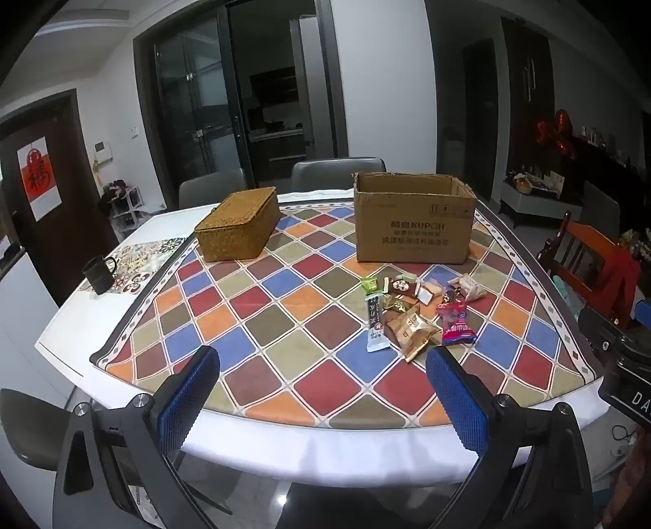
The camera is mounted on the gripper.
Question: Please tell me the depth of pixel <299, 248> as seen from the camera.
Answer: 23.2 inches

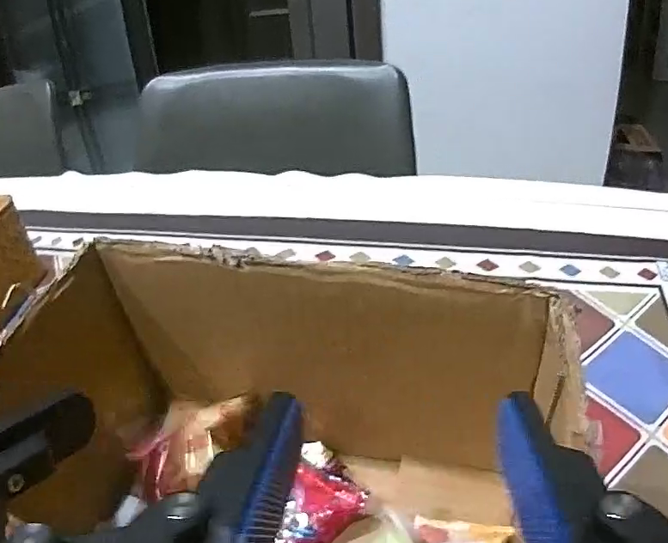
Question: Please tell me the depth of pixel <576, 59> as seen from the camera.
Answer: 43.6 inches

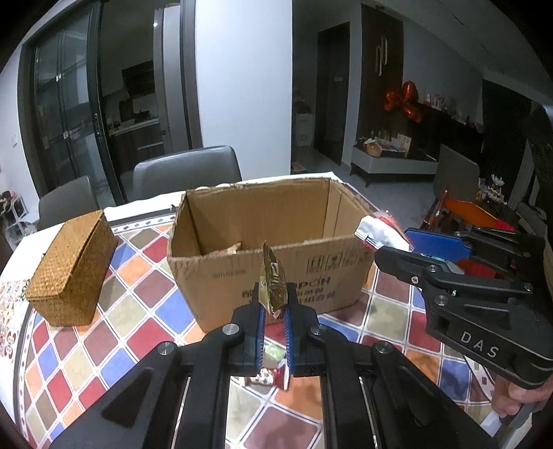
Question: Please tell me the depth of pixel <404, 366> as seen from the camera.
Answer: 2.1 inches

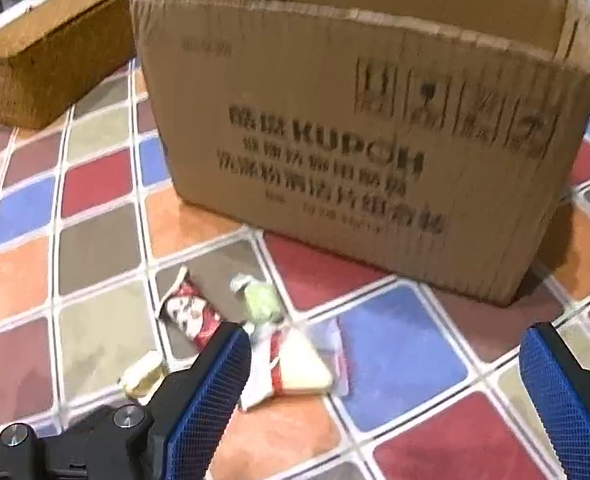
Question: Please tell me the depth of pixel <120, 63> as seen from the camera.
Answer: 19.0 inches

